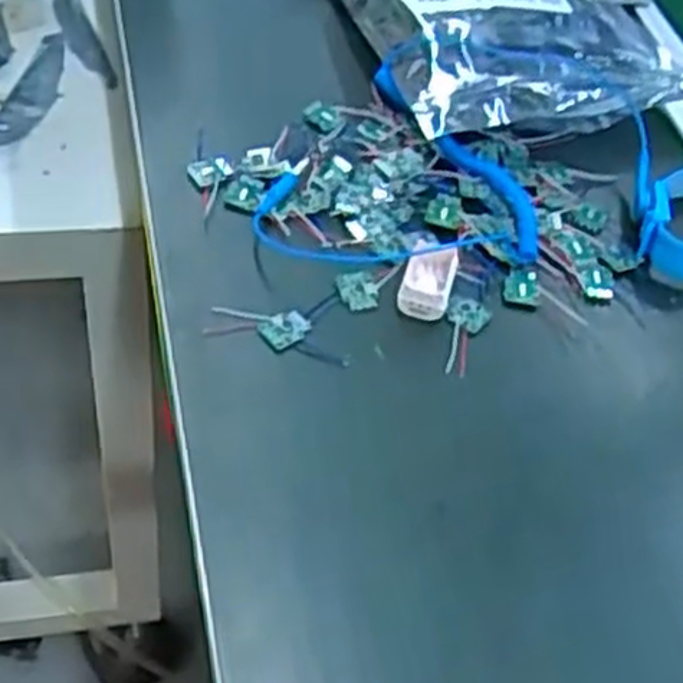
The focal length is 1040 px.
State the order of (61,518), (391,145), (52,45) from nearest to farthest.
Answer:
(391,145), (52,45), (61,518)

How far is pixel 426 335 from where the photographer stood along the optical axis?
0.46m

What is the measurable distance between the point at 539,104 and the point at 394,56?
81mm

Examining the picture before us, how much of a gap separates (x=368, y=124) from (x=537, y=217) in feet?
0.34

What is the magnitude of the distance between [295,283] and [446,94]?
5.27 inches

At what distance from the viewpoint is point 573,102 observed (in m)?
0.55

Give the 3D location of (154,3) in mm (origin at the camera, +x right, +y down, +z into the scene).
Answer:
(-113, -204, 622)

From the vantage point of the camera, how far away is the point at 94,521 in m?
1.27

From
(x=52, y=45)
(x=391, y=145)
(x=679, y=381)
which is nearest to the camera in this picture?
(x=679, y=381)

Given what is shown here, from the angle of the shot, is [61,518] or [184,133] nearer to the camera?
[184,133]

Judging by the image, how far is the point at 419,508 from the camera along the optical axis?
16.49 inches

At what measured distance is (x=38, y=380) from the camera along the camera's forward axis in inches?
50.67

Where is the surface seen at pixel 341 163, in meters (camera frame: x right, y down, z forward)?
(0.000, -0.090, 0.525)

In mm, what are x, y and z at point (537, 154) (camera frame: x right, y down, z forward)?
(102, -97, 543)

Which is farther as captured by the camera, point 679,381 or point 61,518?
point 61,518

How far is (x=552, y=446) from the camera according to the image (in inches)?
17.23

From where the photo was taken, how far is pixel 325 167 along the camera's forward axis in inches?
20.53

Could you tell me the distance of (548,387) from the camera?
1.499 feet

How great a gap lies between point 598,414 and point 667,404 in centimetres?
3.3

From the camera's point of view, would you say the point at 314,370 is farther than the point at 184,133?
No

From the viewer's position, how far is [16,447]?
4.297 feet

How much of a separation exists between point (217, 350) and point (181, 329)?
0.066 feet

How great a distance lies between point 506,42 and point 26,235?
11.50 inches
